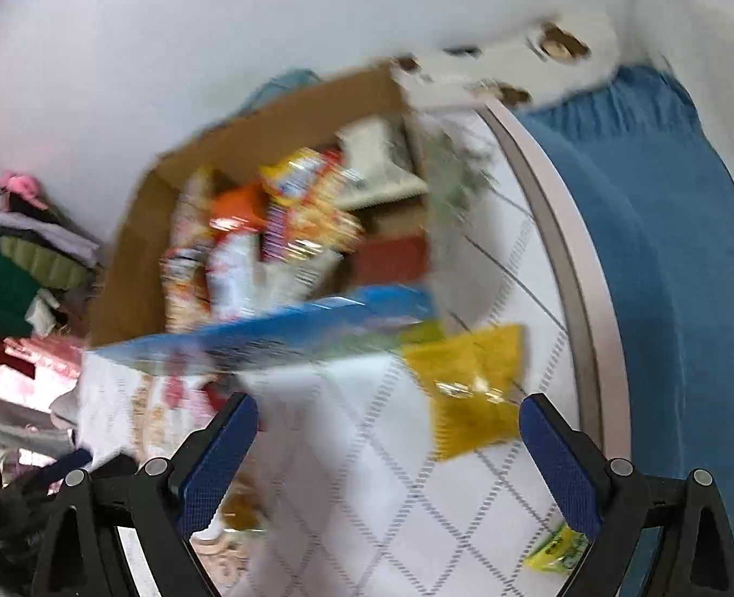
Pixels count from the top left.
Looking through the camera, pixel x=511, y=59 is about 73.5 centimetres away.
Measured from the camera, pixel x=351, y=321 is 19.1 centimetres away.
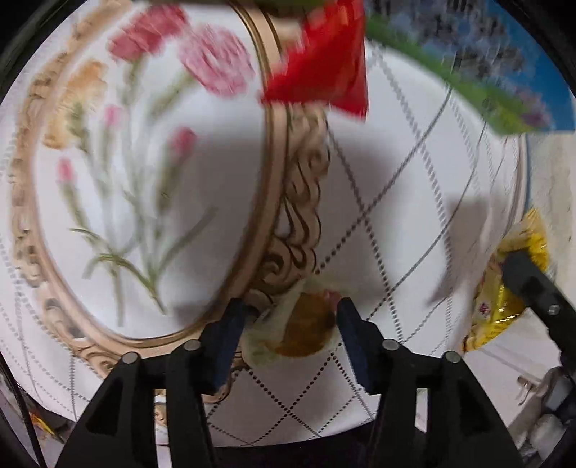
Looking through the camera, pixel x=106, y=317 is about 7.4 centimetres away.
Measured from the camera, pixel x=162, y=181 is 7.0 centimetres away.
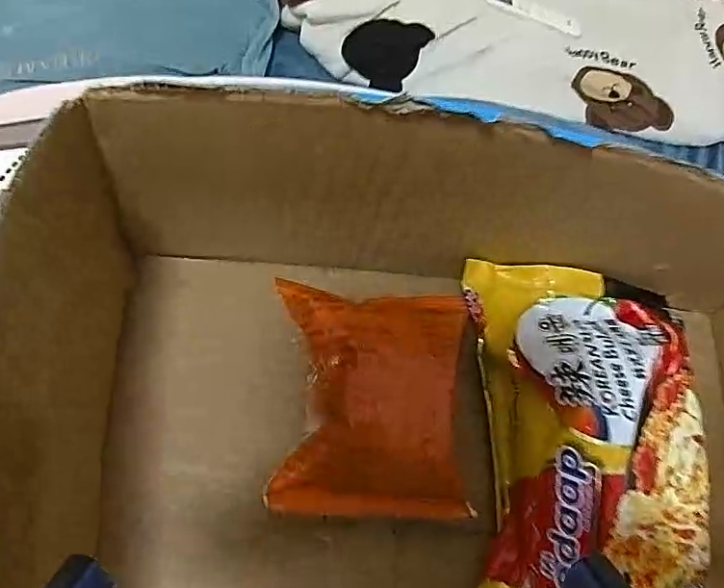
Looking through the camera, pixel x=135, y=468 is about 21.8 centimetres away.
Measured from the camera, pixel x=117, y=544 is 20.3 centimetres away.
